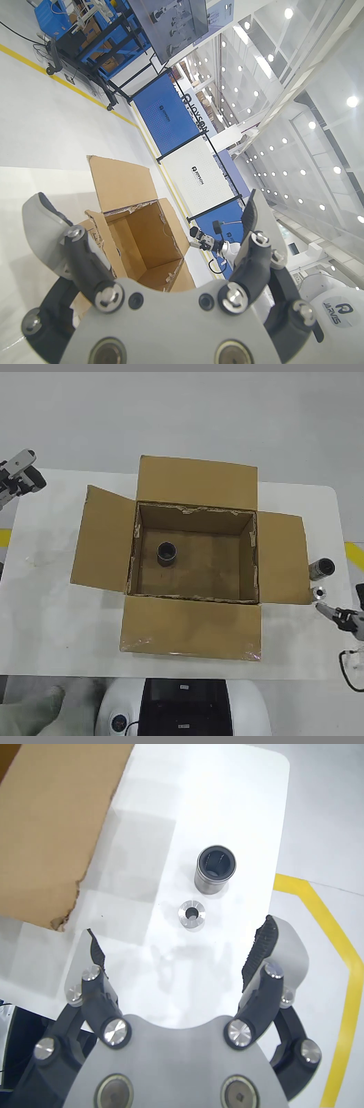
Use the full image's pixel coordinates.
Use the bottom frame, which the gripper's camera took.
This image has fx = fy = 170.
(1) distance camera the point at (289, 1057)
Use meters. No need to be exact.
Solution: About 0.06 meters.
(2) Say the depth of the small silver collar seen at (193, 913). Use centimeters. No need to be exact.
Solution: About 24 centimeters.
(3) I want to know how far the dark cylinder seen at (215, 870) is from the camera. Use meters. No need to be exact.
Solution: About 0.27 meters.
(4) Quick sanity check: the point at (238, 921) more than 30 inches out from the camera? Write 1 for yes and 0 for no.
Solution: 0
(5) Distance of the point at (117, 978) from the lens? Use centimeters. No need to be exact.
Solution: About 28 centimeters.
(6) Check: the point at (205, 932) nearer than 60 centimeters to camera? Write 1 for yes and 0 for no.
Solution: 1
